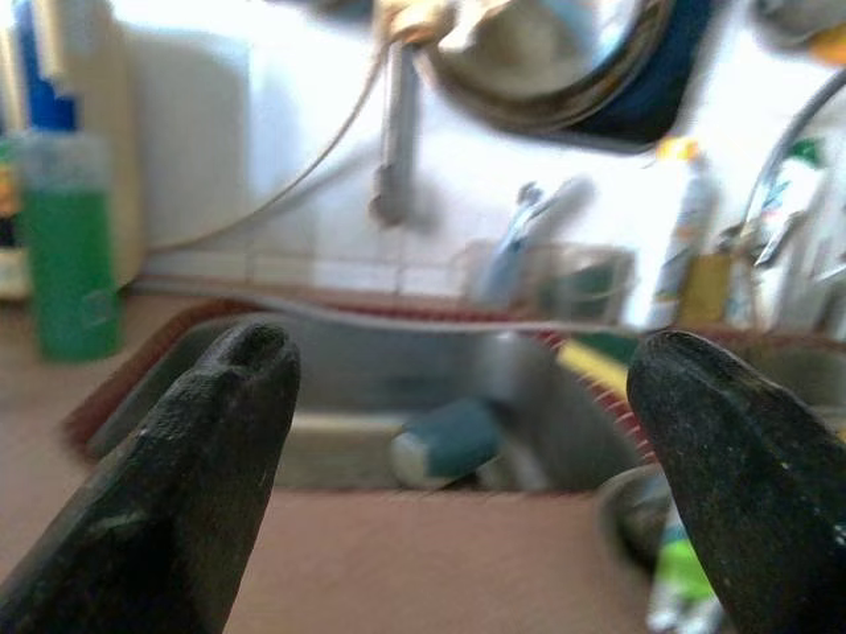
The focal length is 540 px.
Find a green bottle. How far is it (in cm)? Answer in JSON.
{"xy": [62, 165], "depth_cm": 36.6}
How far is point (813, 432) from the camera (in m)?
0.067
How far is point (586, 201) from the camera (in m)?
0.665
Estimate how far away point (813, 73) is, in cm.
65.5
